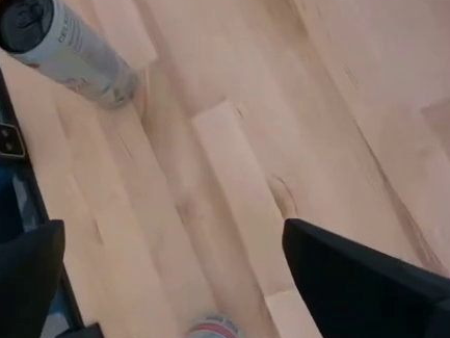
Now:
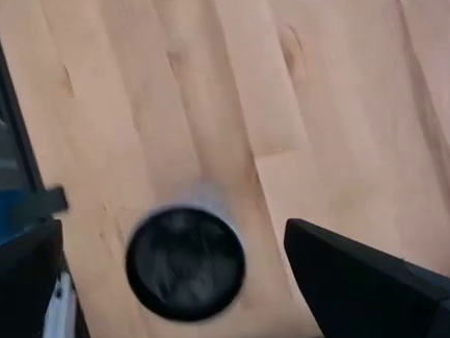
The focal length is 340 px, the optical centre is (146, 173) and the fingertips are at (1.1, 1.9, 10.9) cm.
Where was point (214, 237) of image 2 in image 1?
out of view
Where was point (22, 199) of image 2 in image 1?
[67, 336]
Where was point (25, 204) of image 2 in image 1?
out of view
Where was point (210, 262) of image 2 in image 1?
out of view
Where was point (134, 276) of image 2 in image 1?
out of view
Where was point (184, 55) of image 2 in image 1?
[190, 206]
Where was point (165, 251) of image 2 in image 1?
out of view
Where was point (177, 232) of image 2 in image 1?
out of view
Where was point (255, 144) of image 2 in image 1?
[262, 282]
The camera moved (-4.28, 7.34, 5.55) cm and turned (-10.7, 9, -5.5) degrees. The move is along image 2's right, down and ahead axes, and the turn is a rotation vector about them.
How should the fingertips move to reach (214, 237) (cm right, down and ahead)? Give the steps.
Match in image 1: out of view, so can't triangulate
Depth ≈ 15.1 cm
Right of the camera = (x - centre x) × depth / focal length = (214 - 146) × 15.1 / 340 = 3.0 cm
Down from the camera = (y - centre y) × depth / focal length = (237 - 173) × 15.1 / 340 = 2.8 cm
Offset = (right, down, depth) - fingertips = (3.0, 2.8, 15.1) - (1.1, 1.9, 10.9) = (1.9, 0.9, 4.2) cm
Would the fingertips close on that exact spot? no
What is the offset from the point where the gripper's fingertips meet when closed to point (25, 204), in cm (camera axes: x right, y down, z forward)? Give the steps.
Match in image 1: out of view, so can't triangulate
Depth ≈ 32.2 cm
Right of the camera = (x - centre x) × depth / focal length = (25 - 146) × 32.2 / 340 = -11.5 cm
Down from the camera = (y - centre y) × depth / focal length = (204 - 173) × 32.2 / 340 = 2.9 cm
Offset = (right, down, depth) - fingertips = (-11.5, 2.9, 32.2) - (1.1, 1.9, 10.9) = (-12.6, 1.0, 21.3) cm
Would the fingertips close on that exact spot? no
